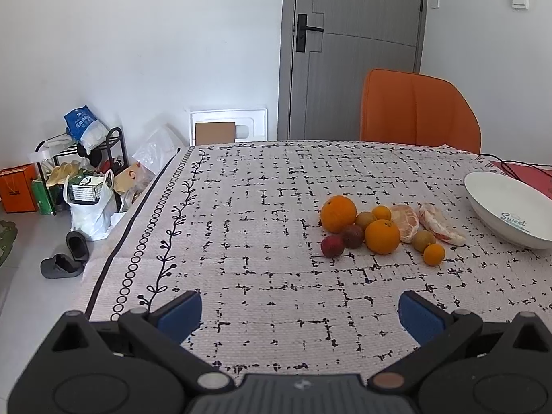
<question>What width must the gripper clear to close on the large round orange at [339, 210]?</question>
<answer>Around 43 millimetres.</answer>
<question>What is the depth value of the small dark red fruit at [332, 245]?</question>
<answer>Around 298 millimetres.</answer>
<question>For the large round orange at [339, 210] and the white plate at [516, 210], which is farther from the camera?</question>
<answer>The white plate.</answer>
